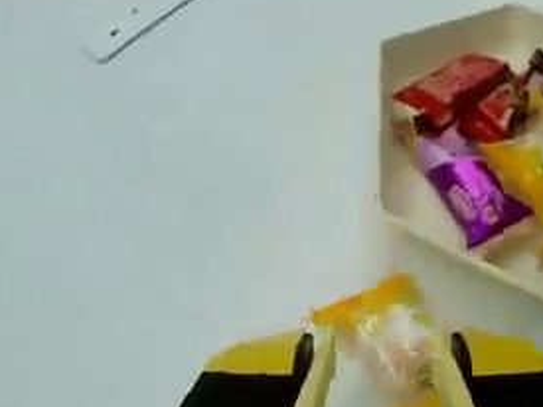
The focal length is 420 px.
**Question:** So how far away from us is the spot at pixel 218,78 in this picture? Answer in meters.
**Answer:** approximately 0.288 m

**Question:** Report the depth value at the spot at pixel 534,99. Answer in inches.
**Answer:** approximately 7.7 in

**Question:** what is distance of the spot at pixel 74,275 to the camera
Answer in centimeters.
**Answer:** approximately 22.6 cm

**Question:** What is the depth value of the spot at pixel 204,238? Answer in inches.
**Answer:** approximately 8.7 in

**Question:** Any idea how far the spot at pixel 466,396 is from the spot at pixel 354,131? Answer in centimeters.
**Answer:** approximately 18.8 cm

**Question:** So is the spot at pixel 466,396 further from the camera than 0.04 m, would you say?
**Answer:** yes

